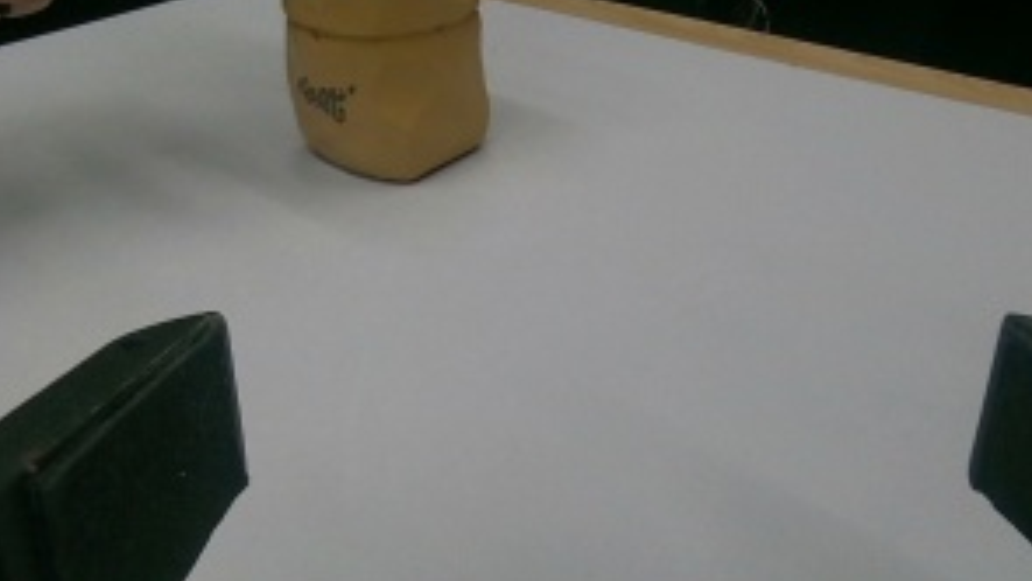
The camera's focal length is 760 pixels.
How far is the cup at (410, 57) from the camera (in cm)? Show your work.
Actual size ≈ 7.5 cm
Edge pixels: (291, 69), (482, 50)
Size in pixels = √((482 - 291)² + (69 - 50)²) = 192 px
Distance from the camera = focal length × actual size / size in pixels = 760 × 7.5 / 192 = 29.7 cm
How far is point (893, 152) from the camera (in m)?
0.315
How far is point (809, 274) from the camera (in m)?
0.248
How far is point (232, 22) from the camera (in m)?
0.477
